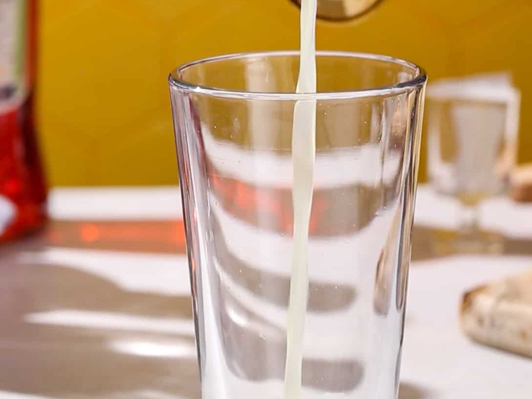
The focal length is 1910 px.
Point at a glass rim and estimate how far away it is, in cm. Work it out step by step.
Location: (299, 97)
Opposite edges: (168, 78), (426, 76)
Apparent size = √((426 − 168)² + (78 − 76)²) = 258 px
Physical size ≈ 8.5 cm
Distance = focal length × physical size / apparent size = 1910 × 8.5 / 258 = 62.9 cm
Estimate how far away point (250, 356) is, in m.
0.631
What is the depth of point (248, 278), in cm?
62.7
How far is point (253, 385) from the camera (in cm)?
63.3
